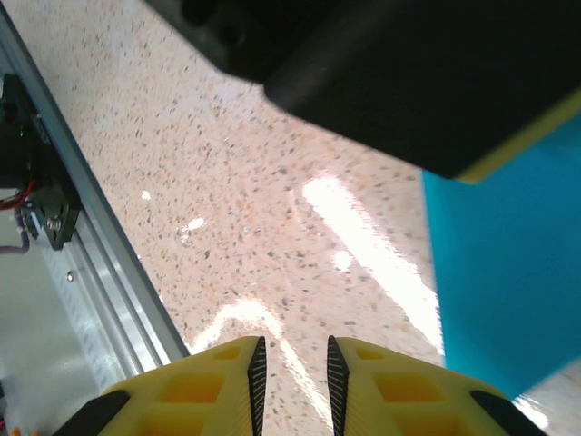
Input: Tell me how far into the scene the spot at (445,253) sits, measured from the camera. No need to be exact. Tell me briefly.
Output: Somewhere near 12 cm.
Input: Depth estimate for the black housing at (408,74), please. No need to be exact. Tell me briefly.
Output: Depth: 5 cm.
Input: Who is nearer to the camera, the spot at (338,368) or the spot at (395,337)? Answer in a sentence.
Output: The spot at (338,368) is closer.
Input: Distance of the spot at (283,380) from camera < 30 cm?
Output: Yes.
Input: Who's closer to the camera, the spot at (181,421) or the spot at (305,303)? Tell me briefly.
Output: The spot at (181,421), it seems.
Input: Guess how far the spot at (79,195) is from the lens. No need to be exact. Answer in a sentence.
Output: That's 31 cm.
Input: how far is the black housing at (408,74) from the spot at (79,195) in real life
No need to be exact. Tell me briefly.
Output: Best guess: 33 cm.
